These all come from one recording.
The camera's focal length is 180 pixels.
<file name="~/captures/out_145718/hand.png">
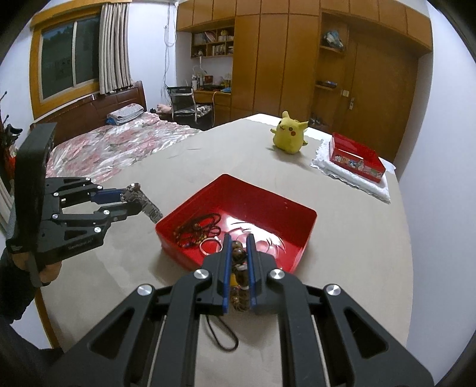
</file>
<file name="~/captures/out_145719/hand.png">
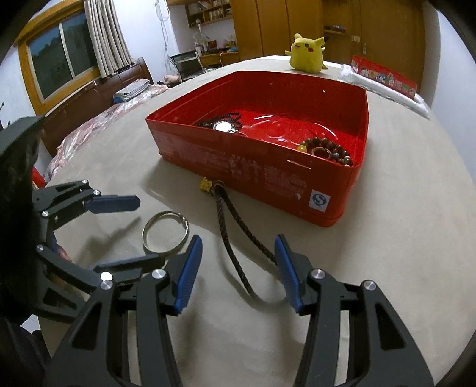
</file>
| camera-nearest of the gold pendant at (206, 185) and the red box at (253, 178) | red box |
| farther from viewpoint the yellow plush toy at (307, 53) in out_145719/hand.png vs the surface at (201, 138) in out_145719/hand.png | yellow plush toy at (307, 53) in out_145719/hand.png |
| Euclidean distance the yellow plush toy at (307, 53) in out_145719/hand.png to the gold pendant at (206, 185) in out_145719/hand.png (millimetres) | 598 |
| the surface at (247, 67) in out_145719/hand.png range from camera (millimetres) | 632 |
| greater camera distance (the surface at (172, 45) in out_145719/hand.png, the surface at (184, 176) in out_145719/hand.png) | surface at (172, 45) in out_145719/hand.png |
